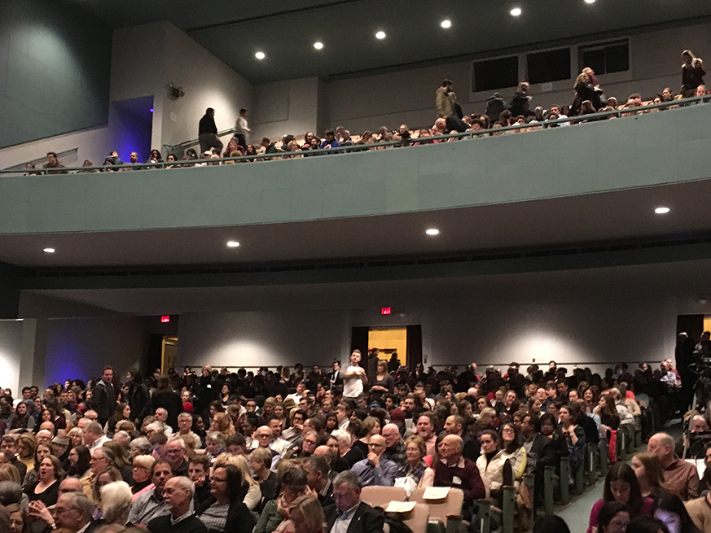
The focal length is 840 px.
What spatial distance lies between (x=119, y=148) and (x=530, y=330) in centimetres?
978

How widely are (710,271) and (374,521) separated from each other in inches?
427

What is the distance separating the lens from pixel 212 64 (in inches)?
788

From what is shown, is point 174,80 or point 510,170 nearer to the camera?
point 510,170

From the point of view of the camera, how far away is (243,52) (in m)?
19.9

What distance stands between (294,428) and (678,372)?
224 inches

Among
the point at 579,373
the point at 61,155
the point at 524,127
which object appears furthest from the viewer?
the point at 61,155

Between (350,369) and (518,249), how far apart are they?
4.07m

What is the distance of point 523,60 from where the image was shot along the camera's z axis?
63.5ft

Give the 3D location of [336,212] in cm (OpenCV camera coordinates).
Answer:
(-27, -78, 1221)

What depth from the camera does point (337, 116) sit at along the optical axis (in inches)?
841

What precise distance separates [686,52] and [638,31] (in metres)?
7.28

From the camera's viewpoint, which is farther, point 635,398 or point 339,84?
point 339,84

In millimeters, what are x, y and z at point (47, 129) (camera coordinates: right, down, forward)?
(-6152, -2734, 16719)

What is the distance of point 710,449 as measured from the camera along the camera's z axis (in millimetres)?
5195

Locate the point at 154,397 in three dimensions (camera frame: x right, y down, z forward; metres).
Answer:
(-2.78, 1.81, 11.57)

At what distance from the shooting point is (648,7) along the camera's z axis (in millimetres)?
17620

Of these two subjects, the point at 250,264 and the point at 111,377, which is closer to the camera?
the point at 111,377

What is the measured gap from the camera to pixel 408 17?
18.1m

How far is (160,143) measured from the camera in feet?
58.5

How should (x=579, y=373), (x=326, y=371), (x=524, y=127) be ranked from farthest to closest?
(x=326, y=371) → (x=579, y=373) → (x=524, y=127)

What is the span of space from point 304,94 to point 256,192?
9.09 metres

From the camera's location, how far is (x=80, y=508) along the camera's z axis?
15.9 ft
